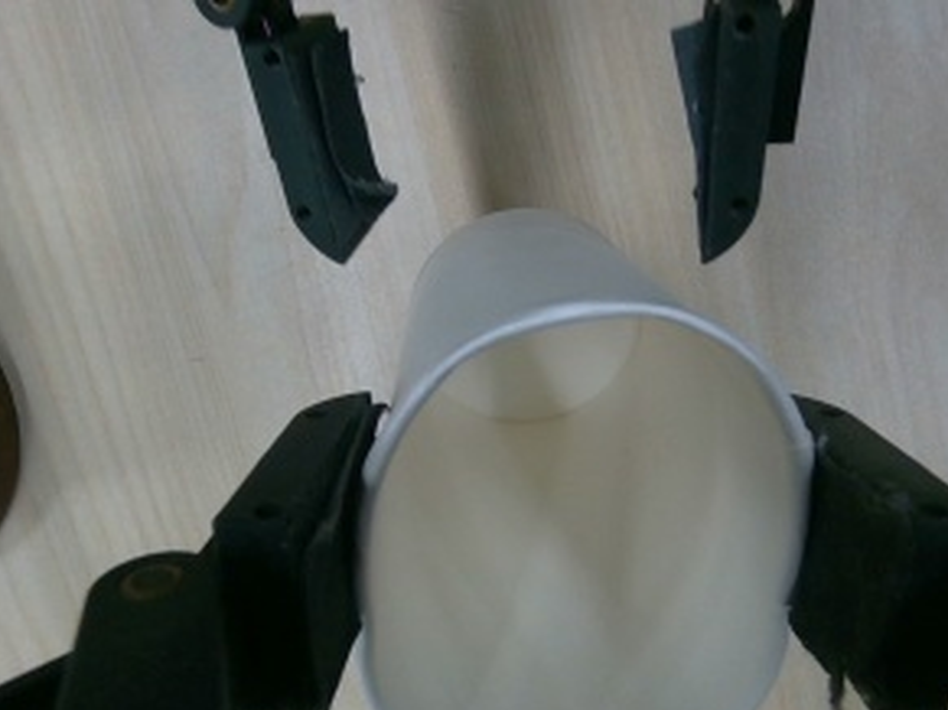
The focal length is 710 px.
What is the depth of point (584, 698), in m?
0.10
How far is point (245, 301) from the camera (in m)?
0.21
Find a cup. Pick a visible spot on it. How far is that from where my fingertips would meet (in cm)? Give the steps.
Where the fingertips would meet: pixel (569, 438), depth ≈ 11.4 cm
Cup: pixel (581, 525), depth ≈ 13.6 cm
Forward = object depth - fingertip depth = 13.6 - 11.4 = 2.2 cm
Right of the fingertips ≈ 0.4 cm
Down from the fingertips ≈ 1.8 cm
Total distance = sqrt(forward^2 + right^2 + down^2) = sqrt(2.2^2 + 0.4^2 + 1.8^2) = 2.9 cm
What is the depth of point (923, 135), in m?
0.19
